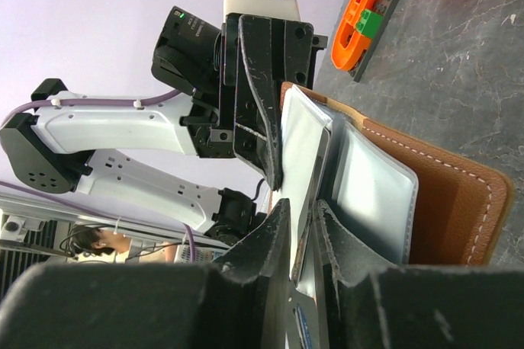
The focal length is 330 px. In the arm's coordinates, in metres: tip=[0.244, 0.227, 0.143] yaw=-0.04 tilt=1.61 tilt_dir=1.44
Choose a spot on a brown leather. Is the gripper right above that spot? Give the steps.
Brown leather: pixel (464, 200)
Spot straight below the gripper: (300, 204)
Error right in the picture ~ 0.063 m
Error up in the picture ~ -0.039 m
Picture right, in the arm's axes = (cos(yaw), sin(yaw)) = (cos(-0.04), sin(-0.04)) = (0.999, -0.040)
Picture up, in the arm's axes = (-sin(yaw), cos(yaw)) = (0.040, 0.999)
Move = error right * picture right + error up * picture up = 0.063 * (0.999, -0.040) + (-0.039) * (0.040, 0.999) = (0.061, -0.041) m
Goal = tip + move = (0.244, 0.227) + (0.061, -0.041) = (0.305, 0.186) m
Distance to move = sqrt(0.061**2 + (-0.041)**2) = 0.073 m
Lined up (within 0.02 m)? 0.073 >= 0.02, so no
